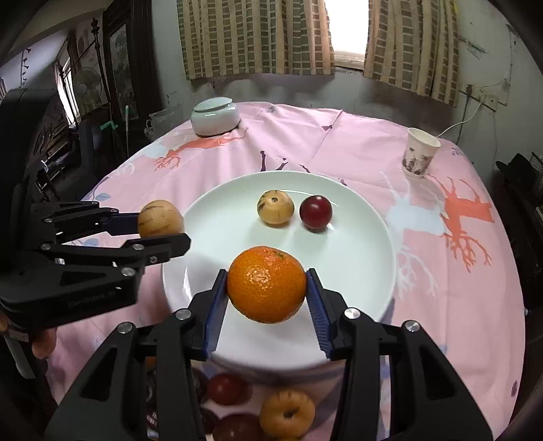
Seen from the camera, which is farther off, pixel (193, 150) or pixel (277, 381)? pixel (193, 150)
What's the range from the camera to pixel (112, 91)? approx. 1.175 m
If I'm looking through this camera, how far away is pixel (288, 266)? approx. 0.107 m
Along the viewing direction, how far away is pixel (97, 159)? approx. 1.441 m
